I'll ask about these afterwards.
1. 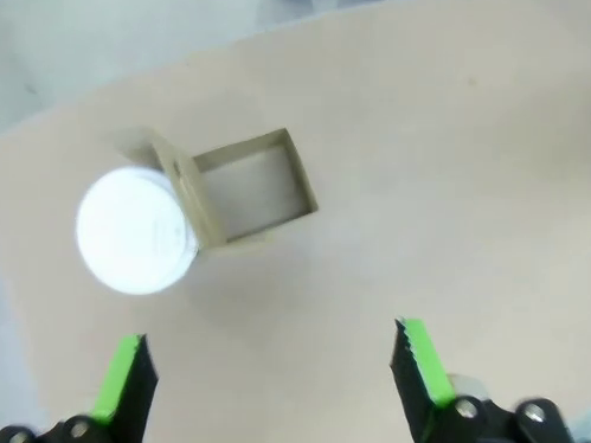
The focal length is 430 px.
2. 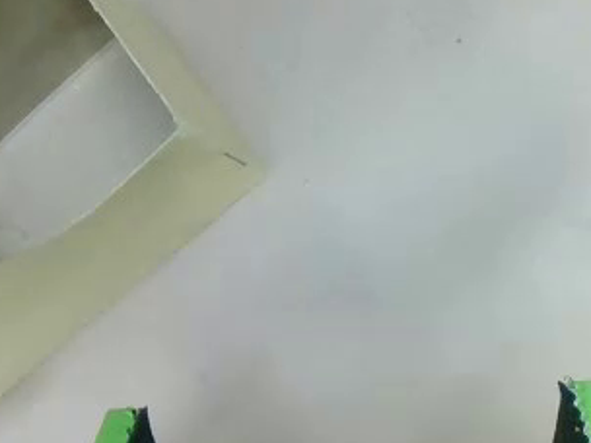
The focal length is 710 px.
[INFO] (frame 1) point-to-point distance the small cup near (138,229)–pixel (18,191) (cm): 29
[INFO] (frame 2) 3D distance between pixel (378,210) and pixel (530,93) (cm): 7
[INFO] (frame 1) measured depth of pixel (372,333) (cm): 47
